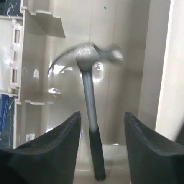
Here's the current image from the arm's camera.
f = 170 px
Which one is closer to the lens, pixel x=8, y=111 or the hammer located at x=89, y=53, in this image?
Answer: hammer located at x=89, y=53
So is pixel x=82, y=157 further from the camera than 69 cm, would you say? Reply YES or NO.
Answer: NO
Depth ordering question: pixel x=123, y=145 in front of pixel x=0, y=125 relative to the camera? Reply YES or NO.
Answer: NO
